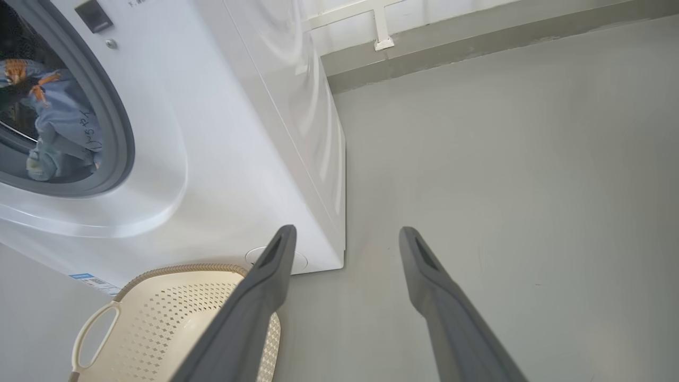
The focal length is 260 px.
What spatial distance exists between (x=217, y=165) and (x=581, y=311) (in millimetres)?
483

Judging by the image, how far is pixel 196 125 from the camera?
253mm

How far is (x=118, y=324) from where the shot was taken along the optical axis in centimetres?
41.3

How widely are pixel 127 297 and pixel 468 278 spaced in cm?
56.3

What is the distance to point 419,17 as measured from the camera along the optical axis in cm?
95.4

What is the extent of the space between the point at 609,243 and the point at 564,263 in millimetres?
75

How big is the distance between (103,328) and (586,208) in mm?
807

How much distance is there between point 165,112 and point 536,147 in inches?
25.39

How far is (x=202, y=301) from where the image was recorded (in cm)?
47.8

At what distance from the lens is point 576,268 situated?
1.157 ft

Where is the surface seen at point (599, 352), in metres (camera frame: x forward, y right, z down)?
(0.283, 0.304, 0.190)

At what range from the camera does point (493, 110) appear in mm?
661

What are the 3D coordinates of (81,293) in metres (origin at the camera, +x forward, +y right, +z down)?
(0.653, -0.686, 0.273)

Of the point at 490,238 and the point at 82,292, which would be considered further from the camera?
the point at 82,292

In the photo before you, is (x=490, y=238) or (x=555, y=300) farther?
(x=490, y=238)

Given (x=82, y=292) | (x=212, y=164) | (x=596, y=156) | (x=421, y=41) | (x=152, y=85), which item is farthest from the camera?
(x=421, y=41)

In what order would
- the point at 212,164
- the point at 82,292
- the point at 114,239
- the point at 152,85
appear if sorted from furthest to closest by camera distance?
1. the point at 82,292
2. the point at 114,239
3. the point at 212,164
4. the point at 152,85

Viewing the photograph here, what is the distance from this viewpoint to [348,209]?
566mm

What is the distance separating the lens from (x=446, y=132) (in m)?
0.653

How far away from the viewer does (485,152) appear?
0.563 meters

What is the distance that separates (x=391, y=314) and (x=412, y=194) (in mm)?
249

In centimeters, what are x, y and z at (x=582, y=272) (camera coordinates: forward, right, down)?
(34.7, 33.9, 11.5)

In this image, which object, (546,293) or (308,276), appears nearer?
(546,293)
